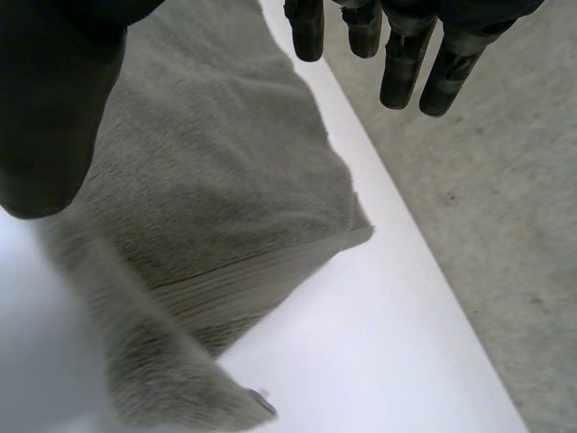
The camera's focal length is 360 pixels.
Question: Depth reading at pixel (406, 182)? (in centimeters) Leave out the unit.
Answer: 66.5

Question: Which of pixel (392, 117) or pixel (419, 398) is the shorter distance from the camera?
Answer: pixel (419, 398)

Question: does pixel (543, 216) sit further than 100 cm away from the lens
(yes/no)
Answer: no

Question: Along the viewing direction, how far away is pixel (285, 33)? (in centimeters) Leave out the unit.
Answer: 67.1

Question: What is the depth value of pixel (365, 208)? (in centimeters) Leave out the unit.
Answer: 55.8

Question: What depth would a depth sensor at the camera report for pixel (484, 191)? (in centimeters) Leave out the unit.
Answer: 58.6

